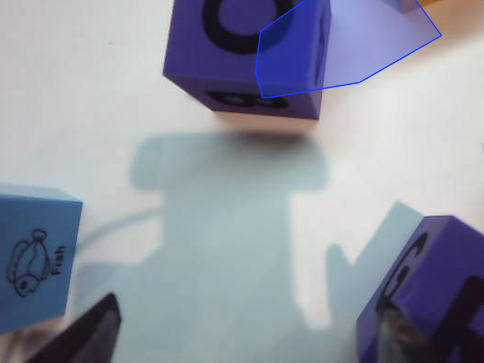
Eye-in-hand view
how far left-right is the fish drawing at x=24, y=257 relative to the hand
Left 3.6 inches
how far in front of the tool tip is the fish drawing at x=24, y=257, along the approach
Approximately 2.1 inches
